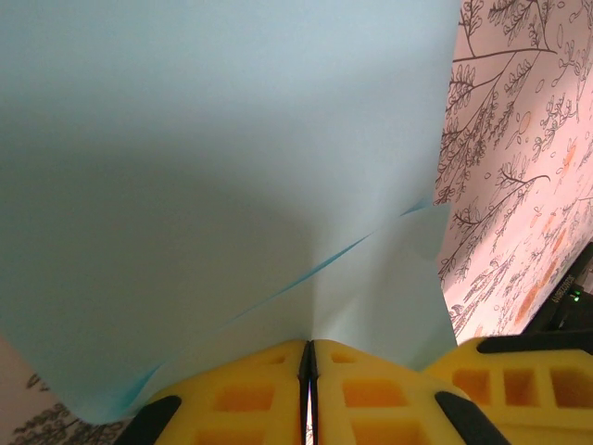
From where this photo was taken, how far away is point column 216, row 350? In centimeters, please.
7.2 cm.
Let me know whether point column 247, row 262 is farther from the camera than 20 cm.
No.
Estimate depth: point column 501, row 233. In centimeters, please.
17.3 cm.
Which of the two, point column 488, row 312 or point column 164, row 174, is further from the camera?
Point column 488, row 312.
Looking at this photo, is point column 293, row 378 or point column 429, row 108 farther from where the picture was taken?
Point column 429, row 108.
